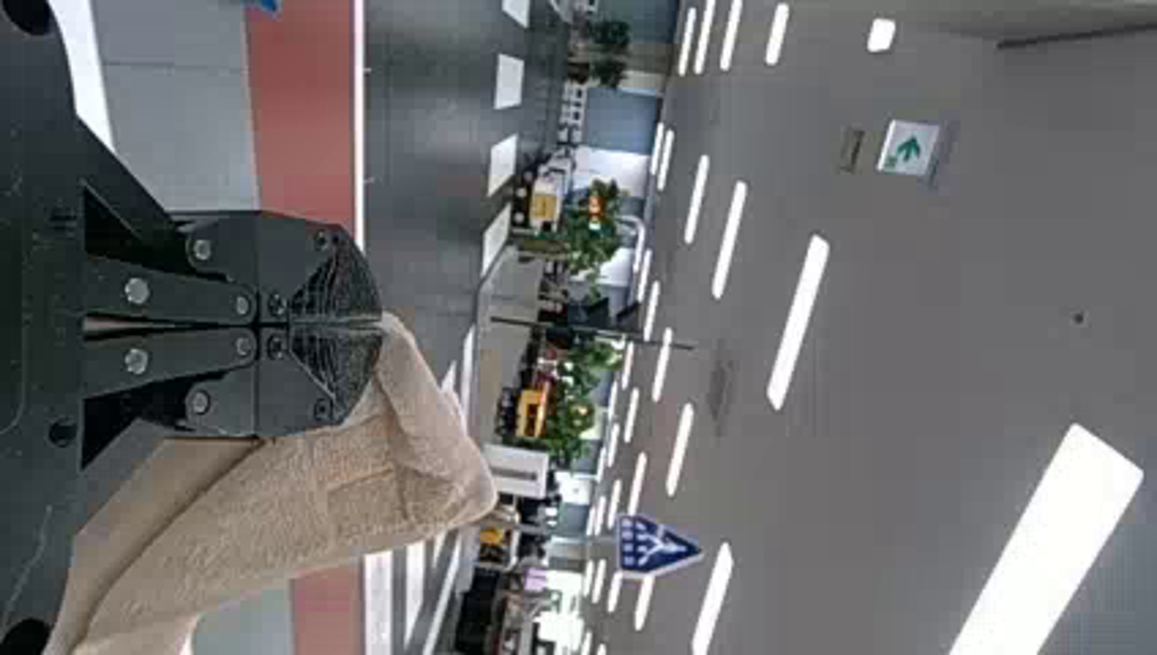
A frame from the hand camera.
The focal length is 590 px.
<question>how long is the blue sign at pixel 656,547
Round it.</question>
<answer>Looks like 47 centimeters.</answer>
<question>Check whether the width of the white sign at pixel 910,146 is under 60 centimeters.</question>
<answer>Yes</answer>
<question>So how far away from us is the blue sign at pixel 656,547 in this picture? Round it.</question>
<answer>It's about 332 centimeters away.</answer>
